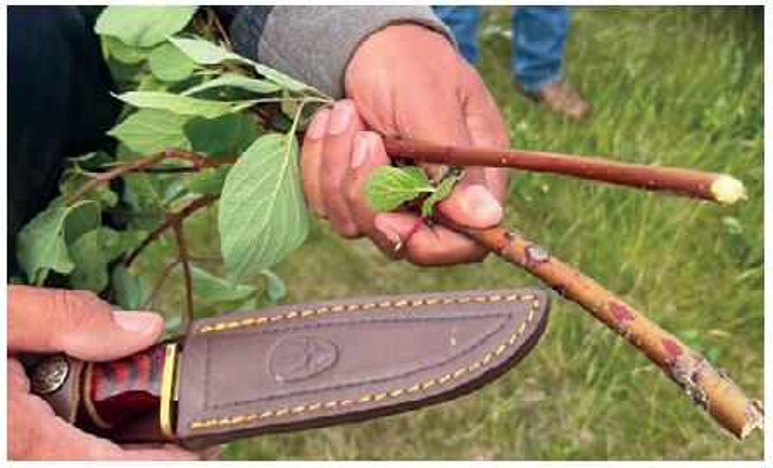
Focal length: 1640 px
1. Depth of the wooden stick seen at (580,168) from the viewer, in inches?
The depth is 24.2 inches.
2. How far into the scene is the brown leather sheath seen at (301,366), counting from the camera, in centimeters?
The depth is 71.0 centimeters.
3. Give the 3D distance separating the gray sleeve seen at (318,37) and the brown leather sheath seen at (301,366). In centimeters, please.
roughly 17.9 centimeters
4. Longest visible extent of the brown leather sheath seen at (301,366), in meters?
close to 0.221 meters
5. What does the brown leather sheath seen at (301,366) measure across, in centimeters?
Around 5.0 centimeters, I'd say.
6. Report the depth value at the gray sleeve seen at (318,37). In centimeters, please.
The camera is 80.3 centimeters from the gray sleeve seen at (318,37).
